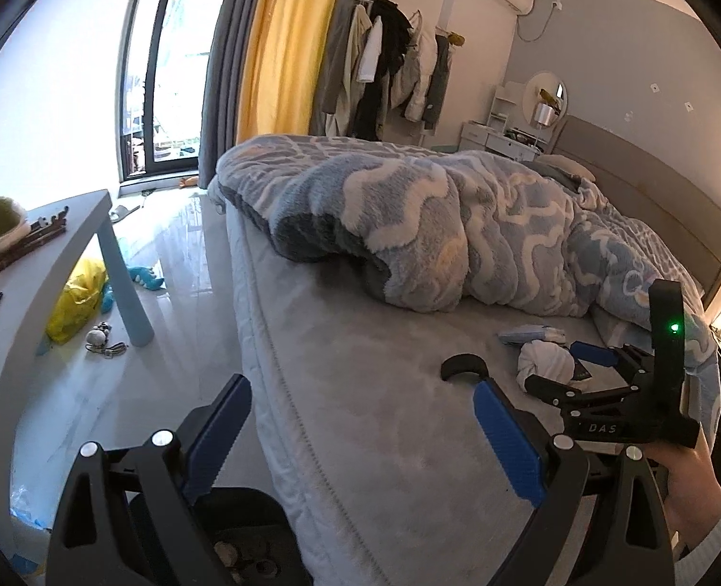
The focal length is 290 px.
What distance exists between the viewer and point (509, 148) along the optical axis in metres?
1.796

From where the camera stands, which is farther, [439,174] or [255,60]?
[255,60]

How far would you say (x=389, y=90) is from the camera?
158.8 cm

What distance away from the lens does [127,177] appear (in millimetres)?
1508

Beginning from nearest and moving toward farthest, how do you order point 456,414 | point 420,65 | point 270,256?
point 456,414 < point 270,256 < point 420,65

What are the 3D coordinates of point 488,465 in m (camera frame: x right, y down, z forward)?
(0.099, 0.132, 0.181)

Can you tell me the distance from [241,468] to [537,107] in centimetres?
281.8

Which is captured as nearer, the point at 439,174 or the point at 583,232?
the point at 439,174

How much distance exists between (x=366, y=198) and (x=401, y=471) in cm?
21.2

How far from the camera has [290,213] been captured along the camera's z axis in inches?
10.51

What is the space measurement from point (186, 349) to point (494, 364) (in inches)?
30.55

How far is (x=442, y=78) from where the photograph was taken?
1.508m

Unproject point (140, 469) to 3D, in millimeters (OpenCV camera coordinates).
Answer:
(-58, 46, 50)

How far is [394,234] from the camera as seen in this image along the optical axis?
9.41 inches

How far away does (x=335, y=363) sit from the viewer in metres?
0.248

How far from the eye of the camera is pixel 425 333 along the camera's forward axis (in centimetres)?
30.1

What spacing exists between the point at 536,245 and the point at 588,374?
184 mm

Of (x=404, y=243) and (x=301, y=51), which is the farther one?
(x=301, y=51)

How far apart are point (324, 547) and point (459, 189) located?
380 millimetres

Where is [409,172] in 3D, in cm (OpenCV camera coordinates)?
(4.4, -11.0, 24.9)

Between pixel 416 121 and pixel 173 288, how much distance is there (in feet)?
5.970

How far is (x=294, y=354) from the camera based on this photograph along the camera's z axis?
0.262 meters

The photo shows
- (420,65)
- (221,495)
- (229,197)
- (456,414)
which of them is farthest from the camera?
(420,65)
